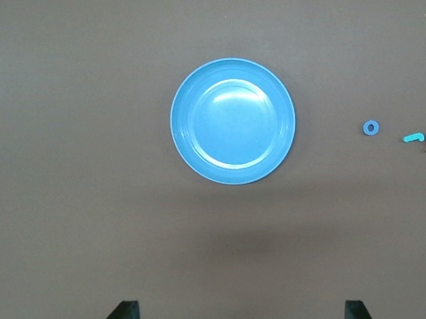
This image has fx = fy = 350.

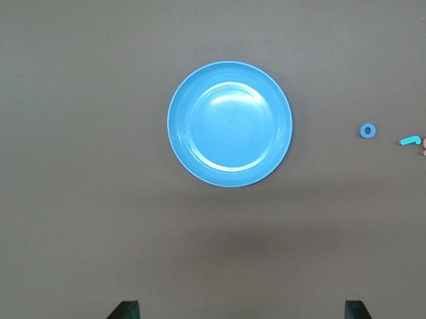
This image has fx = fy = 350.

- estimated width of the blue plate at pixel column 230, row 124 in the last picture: 0.20 m.
